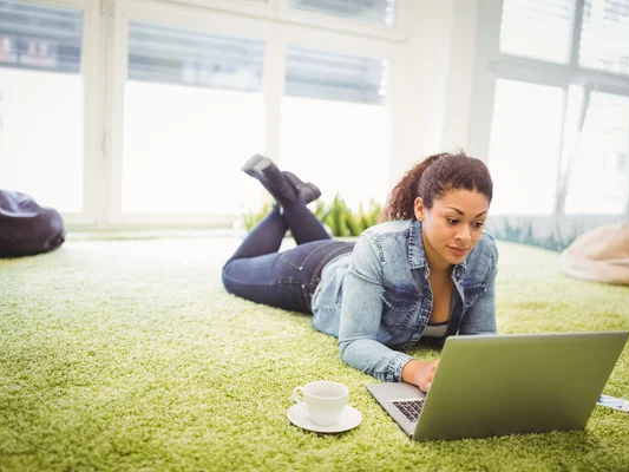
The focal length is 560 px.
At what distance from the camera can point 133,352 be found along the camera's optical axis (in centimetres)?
150

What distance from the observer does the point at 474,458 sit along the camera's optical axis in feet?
3.32

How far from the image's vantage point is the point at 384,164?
4820 mm

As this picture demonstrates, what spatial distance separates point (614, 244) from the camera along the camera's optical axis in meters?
3.11

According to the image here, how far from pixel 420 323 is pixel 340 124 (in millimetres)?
3412

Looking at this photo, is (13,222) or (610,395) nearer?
(610,395)

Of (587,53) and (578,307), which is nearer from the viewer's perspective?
(578,307)

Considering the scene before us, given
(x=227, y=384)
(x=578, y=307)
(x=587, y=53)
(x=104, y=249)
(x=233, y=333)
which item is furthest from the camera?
(x=587, y=53)

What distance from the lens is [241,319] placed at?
6.17 feet

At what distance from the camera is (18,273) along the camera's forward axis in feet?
7.70

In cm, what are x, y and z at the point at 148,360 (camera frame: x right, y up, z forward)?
(-43, -32, 144)

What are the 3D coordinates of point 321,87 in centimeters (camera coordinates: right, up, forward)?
(6, 121, 457)

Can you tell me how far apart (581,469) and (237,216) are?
3.58 meters

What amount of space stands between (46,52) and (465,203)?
339 centimetres

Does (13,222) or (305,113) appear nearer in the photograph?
(13,222)

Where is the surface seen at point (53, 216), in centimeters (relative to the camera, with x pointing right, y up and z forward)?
(-138, 10, 296)

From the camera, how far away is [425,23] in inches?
179

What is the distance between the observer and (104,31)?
12.3 ft

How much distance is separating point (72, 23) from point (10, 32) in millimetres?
382

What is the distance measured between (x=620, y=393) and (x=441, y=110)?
320cm

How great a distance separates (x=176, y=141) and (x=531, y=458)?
3.61 metres

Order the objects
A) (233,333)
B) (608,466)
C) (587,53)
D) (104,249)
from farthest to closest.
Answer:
(587,53) → (104,249) → (233,333) → (608,466)

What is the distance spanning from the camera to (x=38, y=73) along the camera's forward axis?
12.1 ft
